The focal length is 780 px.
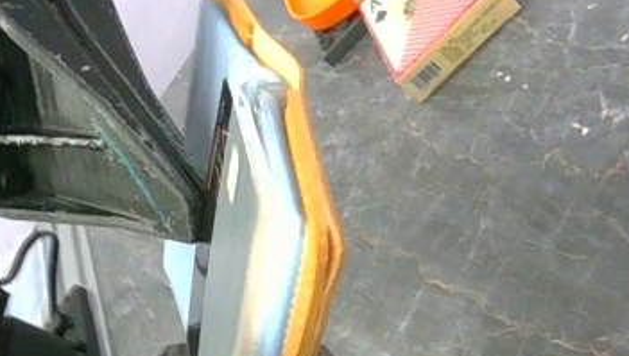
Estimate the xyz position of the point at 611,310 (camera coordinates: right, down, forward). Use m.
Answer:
(0.100, 0.045, 0.267)

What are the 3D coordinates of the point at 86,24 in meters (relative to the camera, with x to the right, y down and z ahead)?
(-0.063, -0.042, 0.216)

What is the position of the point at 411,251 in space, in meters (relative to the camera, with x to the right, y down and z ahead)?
(0.043, 0.034, 0.356)

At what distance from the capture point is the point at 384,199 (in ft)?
1.28

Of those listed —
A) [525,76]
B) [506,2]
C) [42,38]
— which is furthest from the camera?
[506,2]

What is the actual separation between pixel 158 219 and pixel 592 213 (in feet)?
0.56

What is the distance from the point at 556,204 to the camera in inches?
12.16

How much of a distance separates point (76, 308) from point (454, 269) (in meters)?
0.37

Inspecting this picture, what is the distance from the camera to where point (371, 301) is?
359 millimetres

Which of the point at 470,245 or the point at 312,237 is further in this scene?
the point at 470,245

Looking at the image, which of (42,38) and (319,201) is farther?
(42,38)

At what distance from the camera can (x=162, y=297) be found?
522 mm

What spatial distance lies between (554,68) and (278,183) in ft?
0.82

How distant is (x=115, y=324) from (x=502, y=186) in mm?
332

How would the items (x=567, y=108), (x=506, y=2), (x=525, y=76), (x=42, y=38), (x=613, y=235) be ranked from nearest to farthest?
(x=42, y=38) → (x=613, y=235) → (x=567, y=108) → (x=525, y=76) → (x=506, y=2)

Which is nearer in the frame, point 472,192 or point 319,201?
point 319,201

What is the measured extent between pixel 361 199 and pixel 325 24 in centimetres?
13.9

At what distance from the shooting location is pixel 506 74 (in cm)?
37.1

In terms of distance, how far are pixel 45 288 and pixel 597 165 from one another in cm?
52.5

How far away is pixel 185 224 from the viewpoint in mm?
194

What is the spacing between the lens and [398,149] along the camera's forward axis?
0.40 metres

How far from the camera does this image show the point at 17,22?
202 millimetres

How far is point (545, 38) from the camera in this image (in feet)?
1.20
